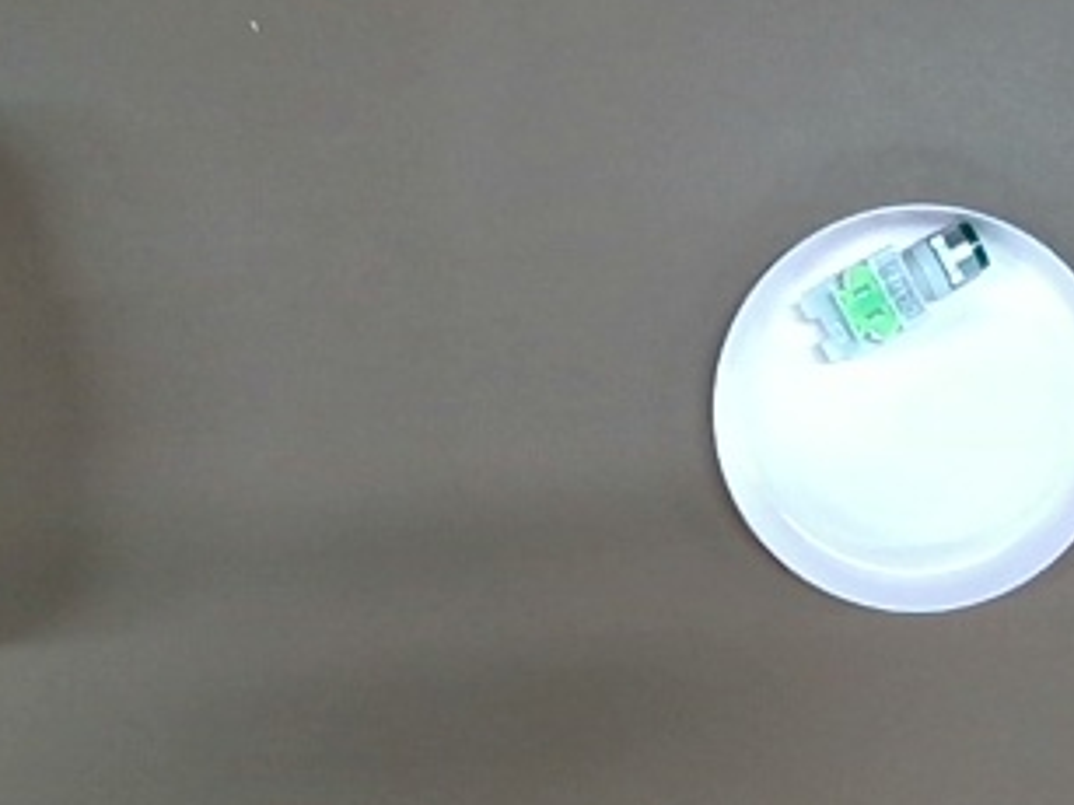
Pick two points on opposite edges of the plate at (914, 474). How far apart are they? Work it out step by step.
Physical size: about 18.4 cm
Opposite edges: (918, 208), (918, 610)
Apparent size = 610 - 208 = 402 px
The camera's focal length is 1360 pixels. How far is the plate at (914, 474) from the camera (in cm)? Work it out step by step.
Distance from the camera = focal length * physical size / apparent size = 1360 * 18.4 / 402 = 62.2 cm
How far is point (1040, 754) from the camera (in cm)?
64.2
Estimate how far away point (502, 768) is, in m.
0.653
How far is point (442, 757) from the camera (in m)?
0.654
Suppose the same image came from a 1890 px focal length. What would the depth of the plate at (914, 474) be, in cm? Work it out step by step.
Distance from the camera = focal length * physical size / apparent size = 1890 * 18.4 / 402 = 86.5 cm
